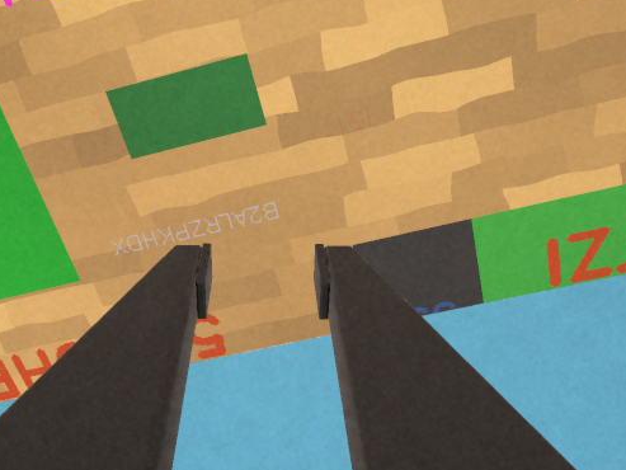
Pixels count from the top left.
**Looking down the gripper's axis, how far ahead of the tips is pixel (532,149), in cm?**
10.7 cm or so.

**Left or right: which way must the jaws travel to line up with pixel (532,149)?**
right

